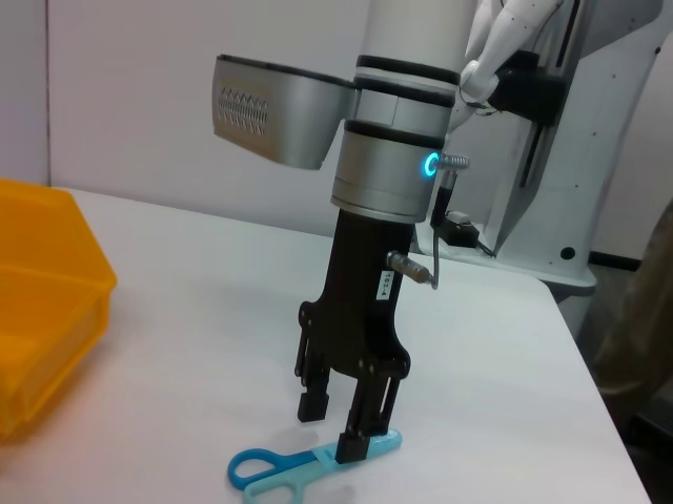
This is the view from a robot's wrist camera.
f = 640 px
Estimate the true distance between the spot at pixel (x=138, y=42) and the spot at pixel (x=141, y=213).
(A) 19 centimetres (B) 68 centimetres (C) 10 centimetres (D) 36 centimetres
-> A
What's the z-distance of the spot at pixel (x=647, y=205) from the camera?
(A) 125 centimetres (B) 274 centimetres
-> B
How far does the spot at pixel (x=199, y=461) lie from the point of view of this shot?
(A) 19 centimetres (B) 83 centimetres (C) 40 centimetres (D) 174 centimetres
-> C
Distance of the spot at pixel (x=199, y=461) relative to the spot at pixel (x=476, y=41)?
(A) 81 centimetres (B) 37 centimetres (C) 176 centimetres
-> C
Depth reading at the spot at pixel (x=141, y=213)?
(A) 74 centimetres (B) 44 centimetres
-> A
